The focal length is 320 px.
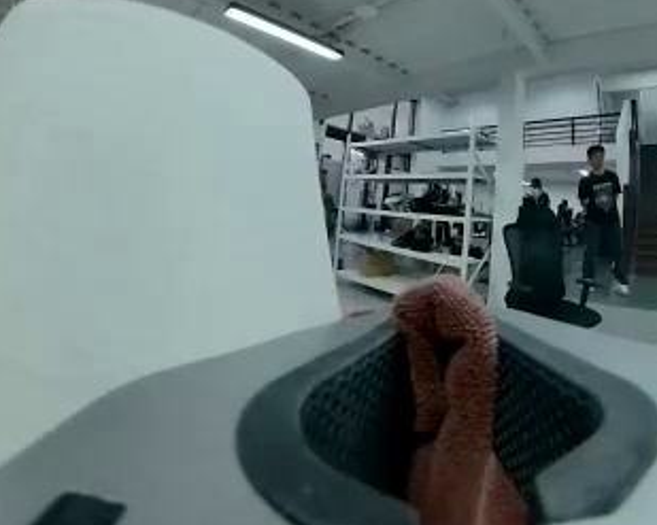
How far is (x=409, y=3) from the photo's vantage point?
2.170 meters

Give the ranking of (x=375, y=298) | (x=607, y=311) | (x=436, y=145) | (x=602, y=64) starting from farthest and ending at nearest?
(x=375, y=298), (x=436, y=145), (x=607, y=311), (x=602, y=64)

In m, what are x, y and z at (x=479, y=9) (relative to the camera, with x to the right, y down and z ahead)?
(1.215, -2.188, 1.987)

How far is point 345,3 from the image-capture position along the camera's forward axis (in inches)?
93.29

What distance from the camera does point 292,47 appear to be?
3489mm

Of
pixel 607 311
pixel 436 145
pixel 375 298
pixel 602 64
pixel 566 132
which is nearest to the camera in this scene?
pixel 602 64

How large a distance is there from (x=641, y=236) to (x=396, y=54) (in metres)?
4.655

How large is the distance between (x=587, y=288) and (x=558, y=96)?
5.369m

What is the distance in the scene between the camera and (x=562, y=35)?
6.352ft

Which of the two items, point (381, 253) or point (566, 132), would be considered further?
point (566, 132)

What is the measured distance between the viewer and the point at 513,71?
8.314ft

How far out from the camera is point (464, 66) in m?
3.029

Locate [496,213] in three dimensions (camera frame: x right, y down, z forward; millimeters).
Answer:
(1661, -428, 2912)

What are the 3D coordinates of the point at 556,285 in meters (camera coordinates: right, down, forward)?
(1.594, 0.268, 1.994)

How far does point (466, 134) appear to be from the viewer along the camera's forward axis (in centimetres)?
269.4

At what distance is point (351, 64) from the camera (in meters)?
3.363

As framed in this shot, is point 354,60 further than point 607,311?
Yes

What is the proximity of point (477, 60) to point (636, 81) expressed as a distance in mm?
4419

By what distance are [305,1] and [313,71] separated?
1.665 metres

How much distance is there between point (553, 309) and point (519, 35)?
2.364 meters

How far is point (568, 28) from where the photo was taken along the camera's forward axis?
71.14 inches

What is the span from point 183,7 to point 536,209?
408.1cm

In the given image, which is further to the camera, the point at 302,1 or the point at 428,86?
the point at 428,86
